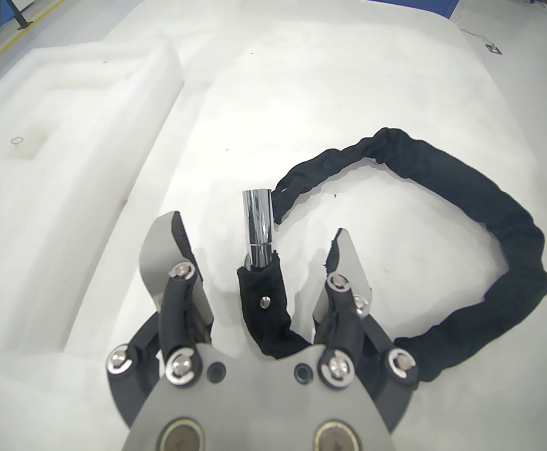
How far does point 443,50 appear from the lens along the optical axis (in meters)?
0.271

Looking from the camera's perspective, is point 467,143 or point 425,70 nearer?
point 467,143

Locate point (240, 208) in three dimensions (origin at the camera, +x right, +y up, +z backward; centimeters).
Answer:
(-1.8, 1.7, -17.2)

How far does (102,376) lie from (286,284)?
13.6cm

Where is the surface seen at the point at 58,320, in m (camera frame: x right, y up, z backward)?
(-0.136, -0.061, -0.127)

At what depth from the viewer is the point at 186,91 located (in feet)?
0.778

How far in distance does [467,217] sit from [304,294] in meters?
0.155

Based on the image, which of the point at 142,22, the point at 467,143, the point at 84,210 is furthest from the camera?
the point at 142,22

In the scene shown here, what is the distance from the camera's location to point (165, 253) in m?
0.092

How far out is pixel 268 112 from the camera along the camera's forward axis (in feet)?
0.717

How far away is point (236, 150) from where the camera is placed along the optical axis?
0.198m

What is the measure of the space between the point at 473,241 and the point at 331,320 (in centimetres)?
16.6

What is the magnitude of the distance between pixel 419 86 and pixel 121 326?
1.280 feet

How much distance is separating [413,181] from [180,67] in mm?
279

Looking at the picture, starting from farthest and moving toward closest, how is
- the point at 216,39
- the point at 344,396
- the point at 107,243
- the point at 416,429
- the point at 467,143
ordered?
1. the point at 216,39
2. the point at 467,143
3. the point at 107,243
4. the point at 416,429
5. the point at 344,396

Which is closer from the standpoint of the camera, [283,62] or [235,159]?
[235,159]

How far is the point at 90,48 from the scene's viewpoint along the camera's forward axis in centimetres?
20.9

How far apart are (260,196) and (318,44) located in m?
0.295

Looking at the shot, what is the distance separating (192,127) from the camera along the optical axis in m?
0.213

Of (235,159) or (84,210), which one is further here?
(235,159)

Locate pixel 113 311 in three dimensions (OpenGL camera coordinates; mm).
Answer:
(-106, -59, -141)

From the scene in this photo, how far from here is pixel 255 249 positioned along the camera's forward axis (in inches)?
4.90

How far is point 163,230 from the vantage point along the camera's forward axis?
9.9 cm
